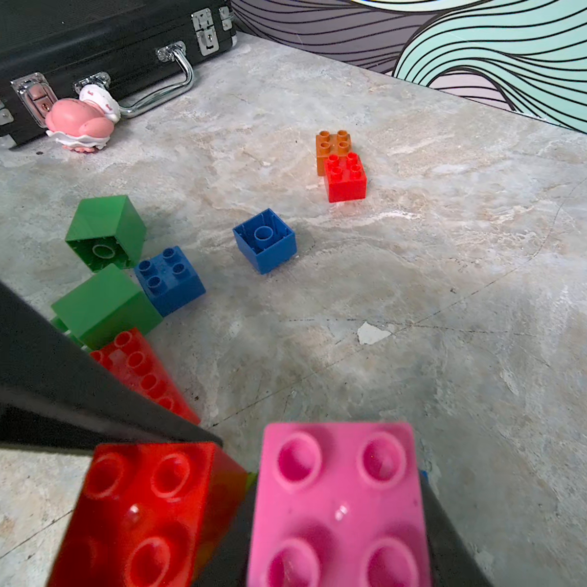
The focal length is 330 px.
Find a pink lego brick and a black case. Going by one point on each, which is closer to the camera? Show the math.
Pink lego brick: pixel (337, 532), depth ≈ 5.9 cm
Black case: pixel (63, 39), depth ≈ 31.2 cm
Comparison: 5.9 < 31.2
Closer to the camera: pink lego brick
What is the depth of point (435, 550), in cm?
6.4
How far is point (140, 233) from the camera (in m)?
0.249
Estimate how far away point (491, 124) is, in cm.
35.6
